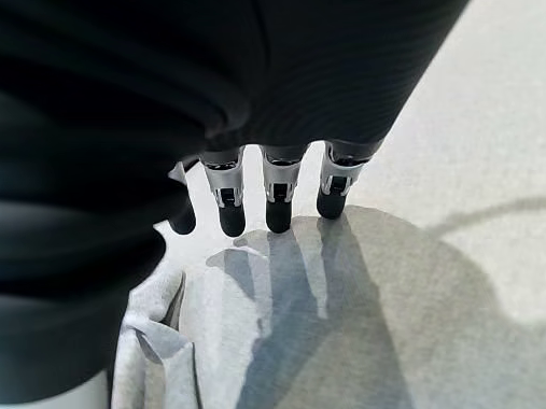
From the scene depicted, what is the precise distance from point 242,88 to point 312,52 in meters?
0.01

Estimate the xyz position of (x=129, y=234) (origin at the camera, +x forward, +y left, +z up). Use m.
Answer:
(0.062, 0.027, -0.006)

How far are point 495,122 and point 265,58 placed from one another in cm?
14.1

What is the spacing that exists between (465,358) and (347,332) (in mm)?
38

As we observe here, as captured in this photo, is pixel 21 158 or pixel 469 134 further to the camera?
pixel 469 134

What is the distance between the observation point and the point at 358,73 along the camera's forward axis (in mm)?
74

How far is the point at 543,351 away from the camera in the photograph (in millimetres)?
92

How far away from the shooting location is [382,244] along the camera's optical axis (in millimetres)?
145

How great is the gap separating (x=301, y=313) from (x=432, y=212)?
69 millimetres

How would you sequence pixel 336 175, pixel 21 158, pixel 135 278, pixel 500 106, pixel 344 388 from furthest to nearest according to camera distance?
pixel 500 106 > pixel 336 175 > pixel 344 388 > pixel 135 278 > pixel 21 158

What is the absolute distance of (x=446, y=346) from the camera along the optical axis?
0.10 meters

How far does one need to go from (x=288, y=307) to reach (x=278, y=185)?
0.173 feet

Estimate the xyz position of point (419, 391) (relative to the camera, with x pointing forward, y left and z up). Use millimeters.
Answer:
(99, -44, -56)

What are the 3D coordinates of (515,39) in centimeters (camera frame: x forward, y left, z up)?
(20.1, -13.2, 8.9)

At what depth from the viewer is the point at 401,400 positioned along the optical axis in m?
0.10

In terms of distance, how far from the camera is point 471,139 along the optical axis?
16.4 centimetres

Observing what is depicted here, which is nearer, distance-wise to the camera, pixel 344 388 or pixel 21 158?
pixel 21 158

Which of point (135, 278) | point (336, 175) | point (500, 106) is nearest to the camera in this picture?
point (135, 278)

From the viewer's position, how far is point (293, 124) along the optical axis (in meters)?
0.09

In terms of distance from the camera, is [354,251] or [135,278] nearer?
[135,278]

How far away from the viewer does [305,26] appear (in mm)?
62

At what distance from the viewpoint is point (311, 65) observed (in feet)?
0.23

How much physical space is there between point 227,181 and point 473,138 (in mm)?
114
